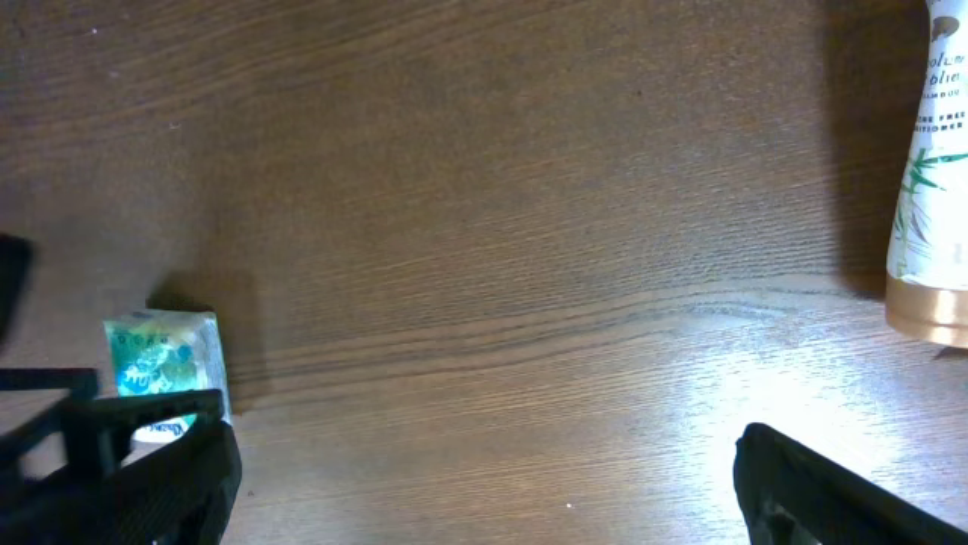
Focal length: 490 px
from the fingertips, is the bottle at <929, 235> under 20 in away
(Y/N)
Y
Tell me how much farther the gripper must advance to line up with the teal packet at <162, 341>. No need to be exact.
14 cm
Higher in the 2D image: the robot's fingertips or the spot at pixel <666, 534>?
The robot's fingertips
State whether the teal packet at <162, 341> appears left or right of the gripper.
Left
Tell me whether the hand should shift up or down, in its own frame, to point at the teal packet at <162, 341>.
Down
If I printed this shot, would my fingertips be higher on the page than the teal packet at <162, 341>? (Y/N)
N
